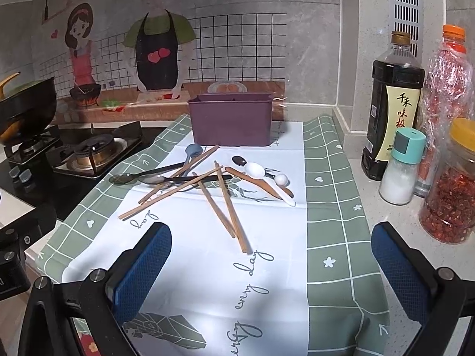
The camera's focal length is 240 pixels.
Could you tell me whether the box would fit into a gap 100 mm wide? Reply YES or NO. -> NO
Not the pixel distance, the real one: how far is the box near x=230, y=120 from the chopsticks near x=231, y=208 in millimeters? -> 234
